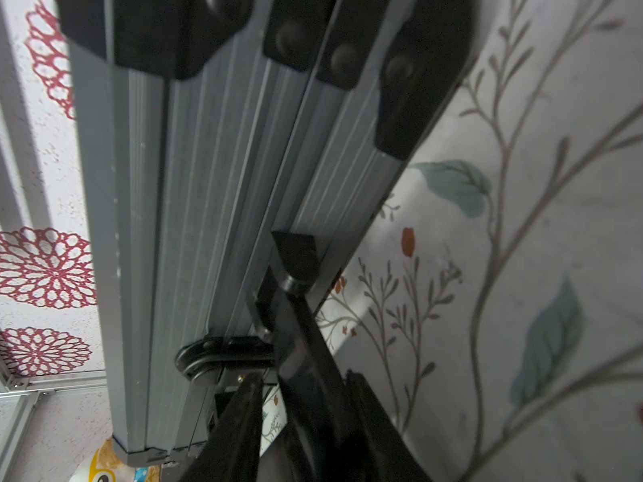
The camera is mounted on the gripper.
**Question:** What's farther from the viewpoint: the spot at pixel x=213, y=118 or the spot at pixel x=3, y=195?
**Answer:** the spot at pixel x=3, y=195

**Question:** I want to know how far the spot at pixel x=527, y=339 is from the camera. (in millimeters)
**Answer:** about 66 mm

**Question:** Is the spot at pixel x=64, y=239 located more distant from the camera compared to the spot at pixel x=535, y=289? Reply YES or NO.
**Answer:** YES

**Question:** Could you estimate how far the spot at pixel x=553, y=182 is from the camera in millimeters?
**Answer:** about 64 mm

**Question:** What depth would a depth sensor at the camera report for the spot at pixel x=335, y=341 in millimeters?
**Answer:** about 134 mm

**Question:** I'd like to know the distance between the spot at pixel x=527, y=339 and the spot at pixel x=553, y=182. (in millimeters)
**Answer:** about 34 mm

